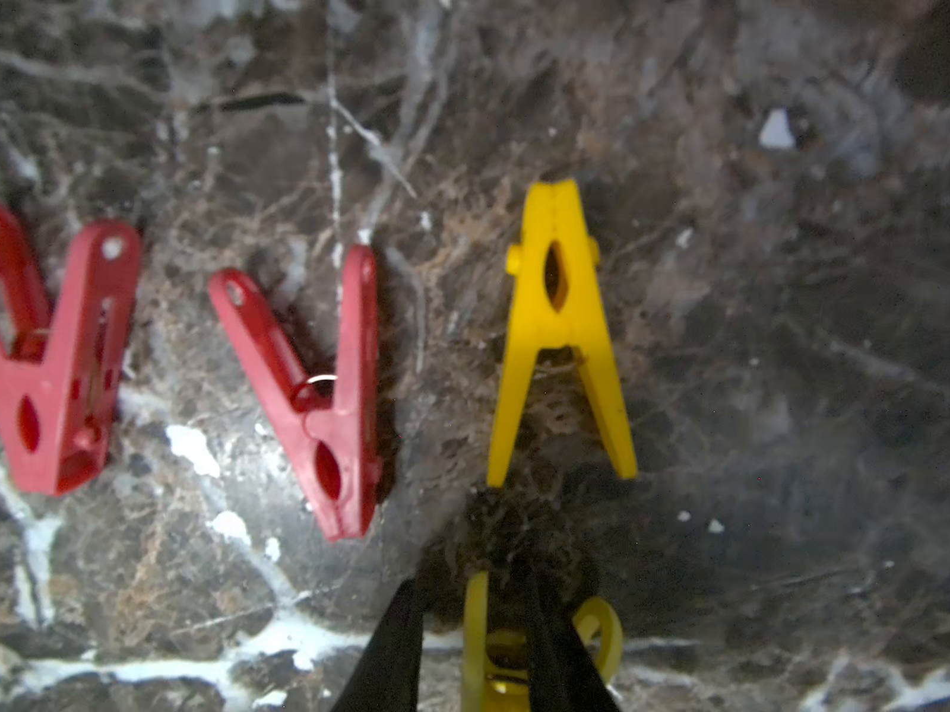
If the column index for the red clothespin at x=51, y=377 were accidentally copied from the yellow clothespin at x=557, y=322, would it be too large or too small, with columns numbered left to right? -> too large
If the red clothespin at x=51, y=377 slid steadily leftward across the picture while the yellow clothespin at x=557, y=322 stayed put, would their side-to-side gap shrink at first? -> no
